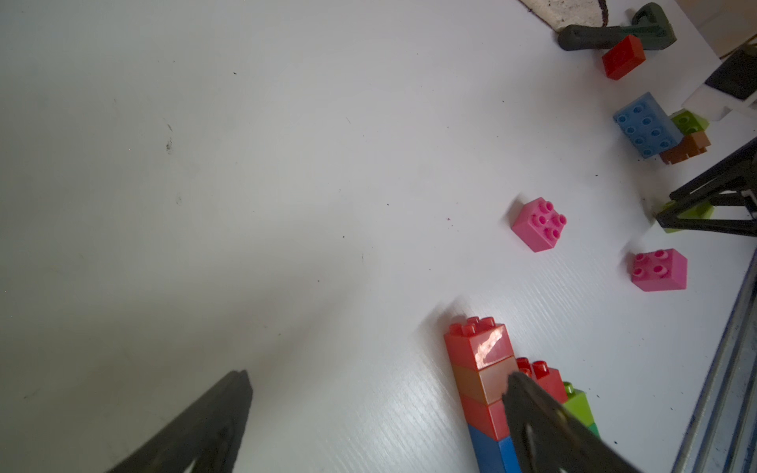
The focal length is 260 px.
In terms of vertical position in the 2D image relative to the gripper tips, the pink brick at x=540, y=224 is further up.
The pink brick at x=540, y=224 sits 19.4 cm from the gripper's fingertips.
